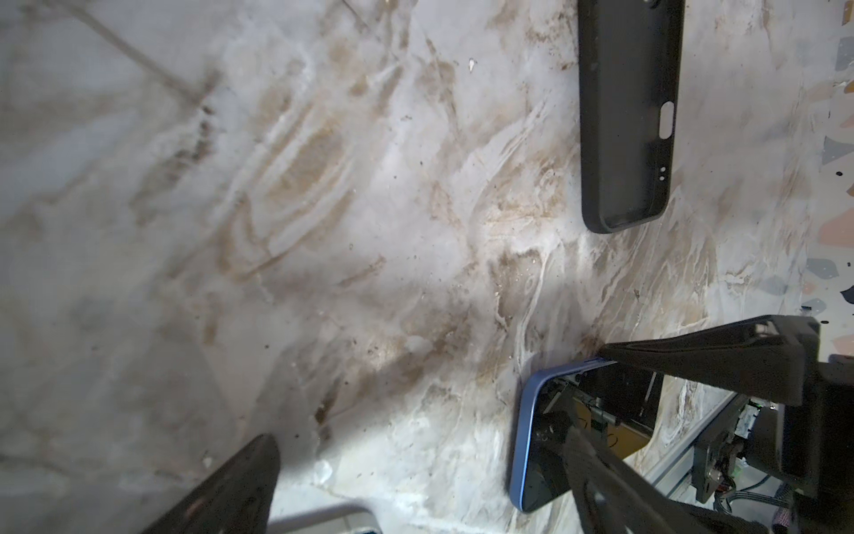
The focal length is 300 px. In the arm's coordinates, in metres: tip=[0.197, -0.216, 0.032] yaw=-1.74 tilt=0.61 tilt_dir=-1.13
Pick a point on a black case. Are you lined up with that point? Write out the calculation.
Black case: at (628, 116)
Going straight down, the gripper lands at: (384, 413)
Offset right in the image: about 0.148 m
Offset up in the image: about 0.126 m
Image right, in the arm's axes = (cos(yaw), sin(yaw)) = (cos(-1.74), sin(-1.74)) = (-0.168, -0.986)
Image up, in the arm's axes = (-sin(yaw), cos(yaw)) = (0.986, -0.168)
Move = offset right * image right + offset up * image up = 0.148 * (-0.168, -0.986) + 0.126 * (0.986, -0.168) = (0.099, -0.167) m
Goal = tip + move = (0.197, -0.216) + (0.099, -0.167) = (0.296, -0.383) m
Length of the move = sqrt(0.099^2 + (-0.167)^2) = 0.194 m
Lined up (within 0.02 m)? 0.194 >= 0.02, so no
